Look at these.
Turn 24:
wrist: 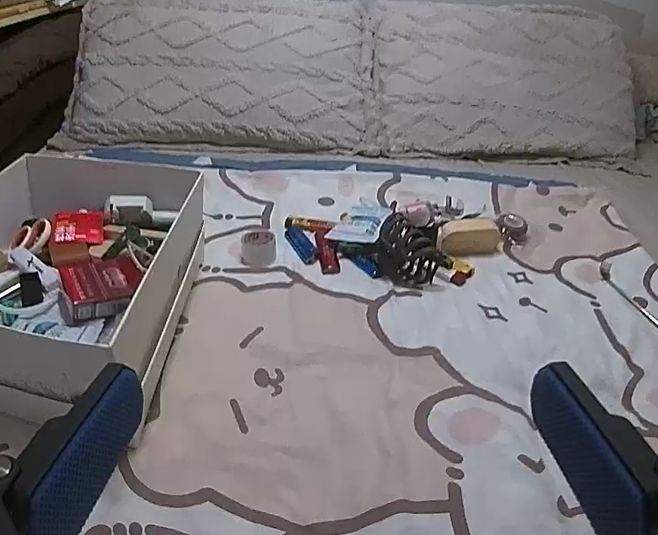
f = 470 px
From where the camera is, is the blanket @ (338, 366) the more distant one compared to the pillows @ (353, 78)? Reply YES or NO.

NO

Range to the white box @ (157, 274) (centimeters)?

37.7 centimeters

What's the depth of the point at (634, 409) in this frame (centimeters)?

36.9 centimeters

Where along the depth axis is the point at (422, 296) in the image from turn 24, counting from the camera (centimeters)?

51.3 centimeters

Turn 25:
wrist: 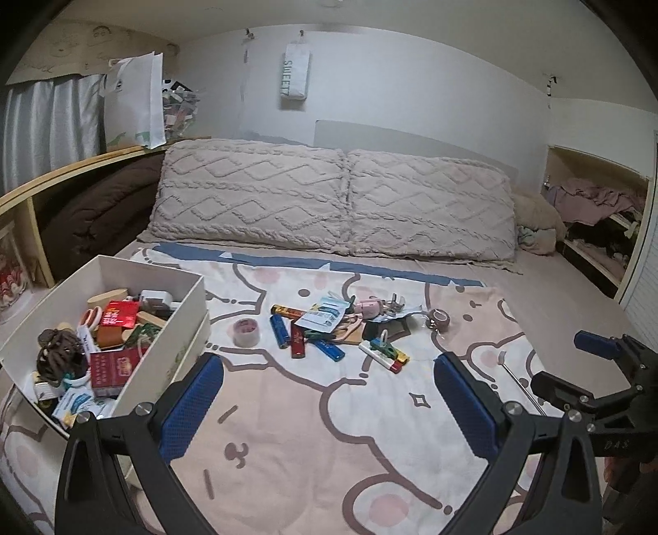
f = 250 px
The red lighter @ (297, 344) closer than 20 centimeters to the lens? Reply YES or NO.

NO

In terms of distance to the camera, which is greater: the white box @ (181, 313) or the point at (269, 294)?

The point at (269, 294)

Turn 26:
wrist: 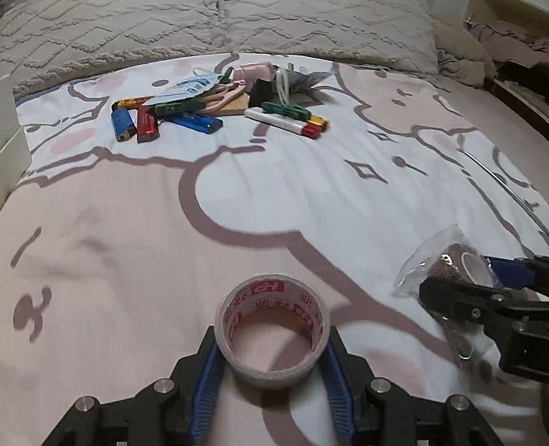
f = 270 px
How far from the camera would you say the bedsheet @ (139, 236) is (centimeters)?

14.5 centimeters

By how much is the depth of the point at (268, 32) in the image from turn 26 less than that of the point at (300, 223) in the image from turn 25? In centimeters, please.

17.4 centimeters

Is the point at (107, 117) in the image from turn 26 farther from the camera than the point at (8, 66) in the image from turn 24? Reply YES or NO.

NO

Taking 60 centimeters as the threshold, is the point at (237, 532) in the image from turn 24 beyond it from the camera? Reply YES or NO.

NO

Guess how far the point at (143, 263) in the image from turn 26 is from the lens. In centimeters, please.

13.2 centimeters

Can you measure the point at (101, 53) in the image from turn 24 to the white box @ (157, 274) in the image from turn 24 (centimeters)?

70.4 centimeters

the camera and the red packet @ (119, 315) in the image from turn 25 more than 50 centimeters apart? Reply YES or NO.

NO

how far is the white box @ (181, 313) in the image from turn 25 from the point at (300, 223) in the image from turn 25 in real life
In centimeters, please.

49.1 centimeters

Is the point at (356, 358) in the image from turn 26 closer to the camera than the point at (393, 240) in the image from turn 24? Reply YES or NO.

YES

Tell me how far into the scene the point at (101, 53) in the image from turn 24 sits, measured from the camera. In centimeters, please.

81.0 centimeters

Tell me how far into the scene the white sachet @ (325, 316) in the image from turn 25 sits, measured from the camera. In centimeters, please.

43.1 centimeters

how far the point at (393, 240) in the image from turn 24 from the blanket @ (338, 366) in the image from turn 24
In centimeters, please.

18.2 centimeters

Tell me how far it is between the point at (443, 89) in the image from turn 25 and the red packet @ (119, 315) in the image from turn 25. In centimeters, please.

146.3 centimeters

